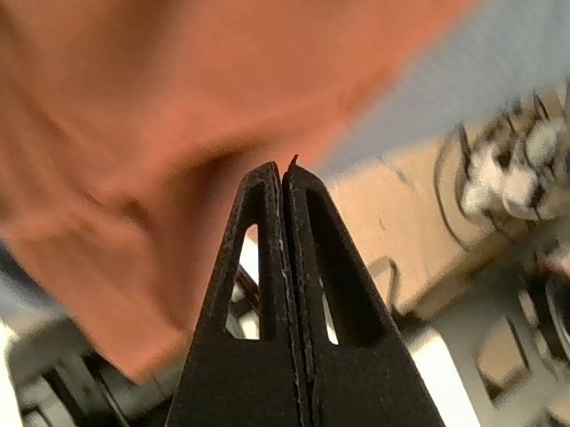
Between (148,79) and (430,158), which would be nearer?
(148,79)

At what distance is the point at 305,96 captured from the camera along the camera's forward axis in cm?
21.7

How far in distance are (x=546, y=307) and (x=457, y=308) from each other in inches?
4.15

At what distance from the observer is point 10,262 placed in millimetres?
193

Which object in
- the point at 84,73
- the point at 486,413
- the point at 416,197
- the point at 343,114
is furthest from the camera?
the point at 416,197

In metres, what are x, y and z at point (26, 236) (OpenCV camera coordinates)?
(-0.097, 0.009, 0.187)

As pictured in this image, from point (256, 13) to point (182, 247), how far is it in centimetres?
9.7

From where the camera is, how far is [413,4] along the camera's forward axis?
234 millimetres

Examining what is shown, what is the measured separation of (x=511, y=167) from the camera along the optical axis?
4.545 feet

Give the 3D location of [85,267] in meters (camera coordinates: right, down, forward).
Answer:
(-0.079, 0.022, 0.201)

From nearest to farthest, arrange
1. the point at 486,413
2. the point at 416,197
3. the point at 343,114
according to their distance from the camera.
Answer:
1. the point at 343,114
2. the point at 486,413
3. the point at 416,197

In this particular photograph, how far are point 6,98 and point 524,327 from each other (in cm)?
48.4

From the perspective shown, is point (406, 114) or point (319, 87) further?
point (406, 114)

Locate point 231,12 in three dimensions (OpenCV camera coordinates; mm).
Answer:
(-19, -71, 181)

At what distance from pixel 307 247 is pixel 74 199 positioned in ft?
0.405

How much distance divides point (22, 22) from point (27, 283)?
10.3 centimetres

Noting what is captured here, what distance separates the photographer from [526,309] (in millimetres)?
506

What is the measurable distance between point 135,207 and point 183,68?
63 mm

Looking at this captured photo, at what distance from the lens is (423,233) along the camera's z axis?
1286mm

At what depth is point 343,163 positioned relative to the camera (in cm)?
27.9

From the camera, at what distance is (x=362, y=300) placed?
0.091 m

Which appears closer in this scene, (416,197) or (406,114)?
(406,114)

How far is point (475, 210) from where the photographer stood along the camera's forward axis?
1.363m
